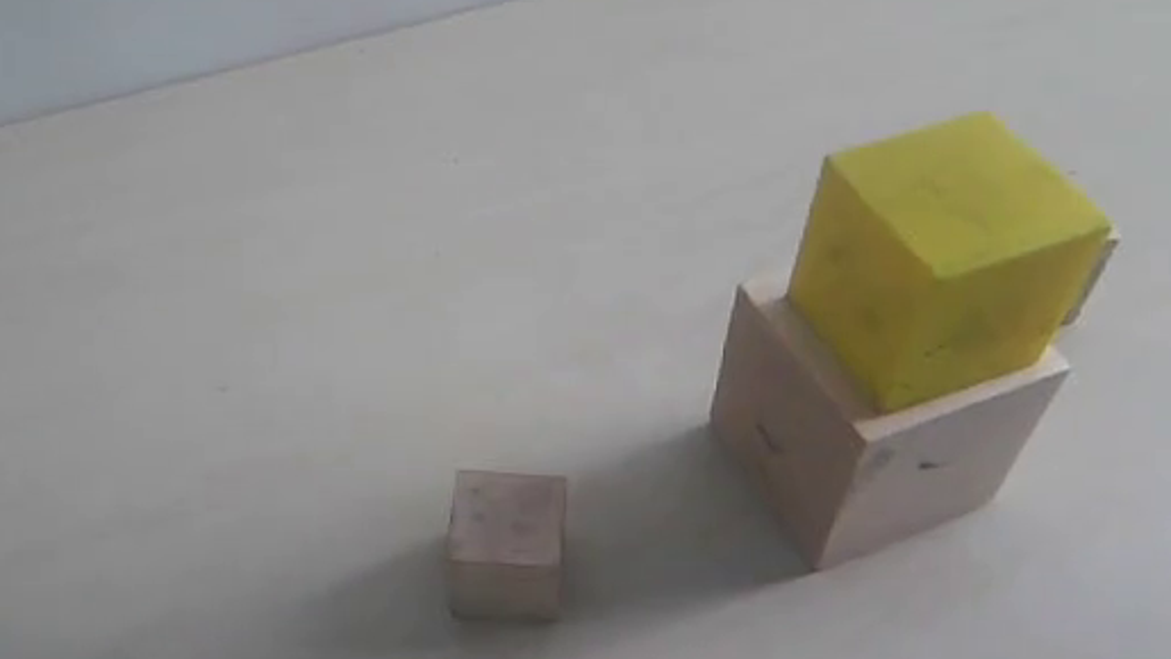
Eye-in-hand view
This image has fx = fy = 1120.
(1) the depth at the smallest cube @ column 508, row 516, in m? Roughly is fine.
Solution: 0.39 m
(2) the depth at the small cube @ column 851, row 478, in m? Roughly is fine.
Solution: 0.37 m
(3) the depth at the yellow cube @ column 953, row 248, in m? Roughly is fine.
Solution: 0.32 m
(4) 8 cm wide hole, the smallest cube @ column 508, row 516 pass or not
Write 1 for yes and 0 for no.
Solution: 1
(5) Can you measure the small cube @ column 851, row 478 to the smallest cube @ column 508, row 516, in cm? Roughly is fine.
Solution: 12 cm
